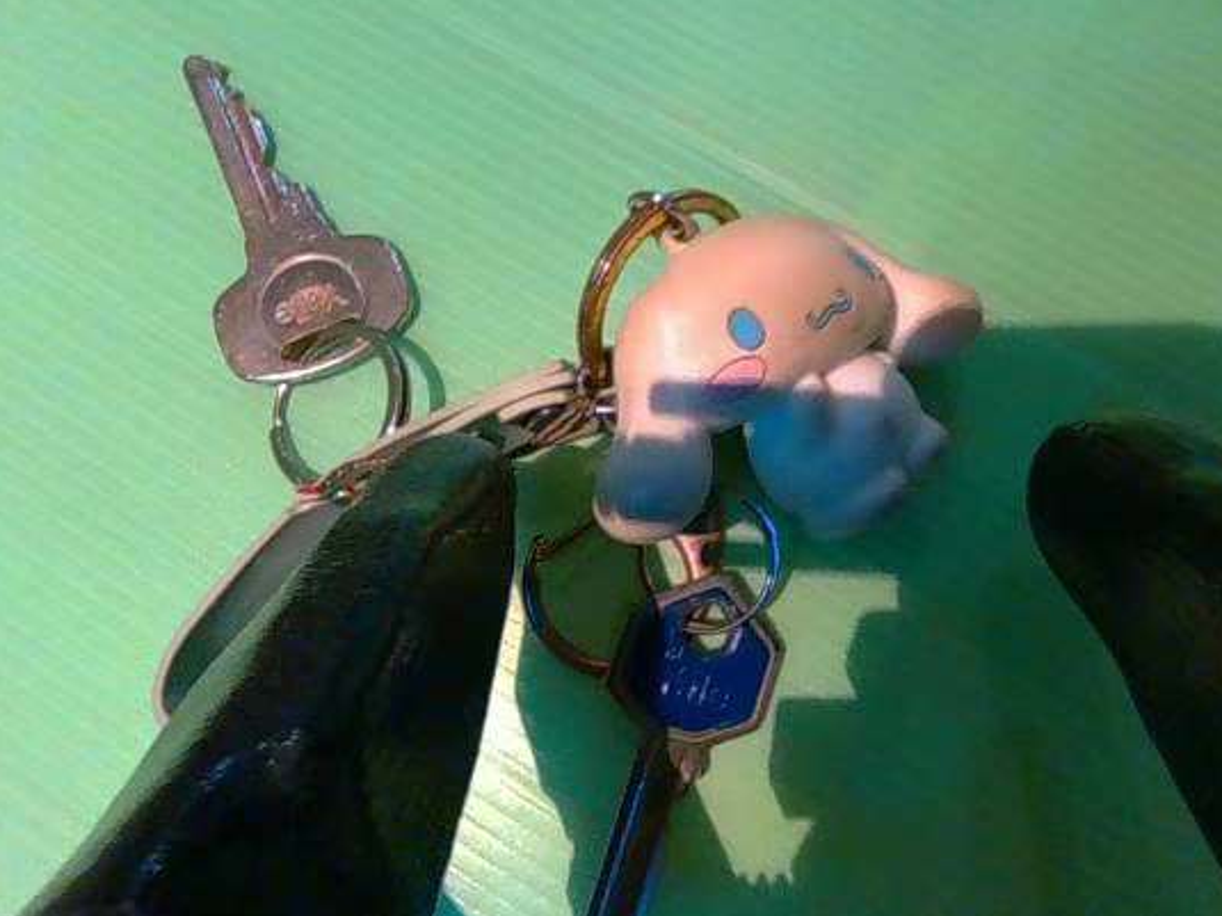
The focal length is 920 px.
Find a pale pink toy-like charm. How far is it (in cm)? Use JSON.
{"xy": [777, 327], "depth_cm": 10.3}
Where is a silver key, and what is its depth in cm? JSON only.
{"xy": [311, 277], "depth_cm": 12.6}
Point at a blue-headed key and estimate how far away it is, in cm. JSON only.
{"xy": [697, 665], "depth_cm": 11.0}
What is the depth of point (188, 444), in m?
0.13
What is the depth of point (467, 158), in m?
0.14
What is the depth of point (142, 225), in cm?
13.5
